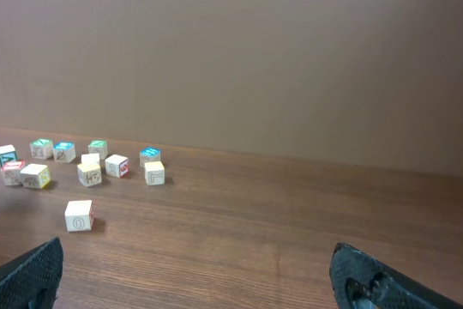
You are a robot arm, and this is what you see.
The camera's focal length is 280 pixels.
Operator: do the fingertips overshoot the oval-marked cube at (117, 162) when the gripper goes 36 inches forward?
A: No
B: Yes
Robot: B
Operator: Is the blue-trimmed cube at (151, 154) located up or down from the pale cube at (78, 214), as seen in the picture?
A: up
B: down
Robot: A
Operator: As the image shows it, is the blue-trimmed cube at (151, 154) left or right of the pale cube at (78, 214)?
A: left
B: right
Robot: B
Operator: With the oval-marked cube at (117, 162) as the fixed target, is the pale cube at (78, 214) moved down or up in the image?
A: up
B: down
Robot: A
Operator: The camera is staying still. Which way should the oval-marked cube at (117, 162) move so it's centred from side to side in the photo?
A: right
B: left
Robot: A
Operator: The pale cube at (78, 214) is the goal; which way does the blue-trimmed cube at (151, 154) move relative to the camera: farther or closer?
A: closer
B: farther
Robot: A
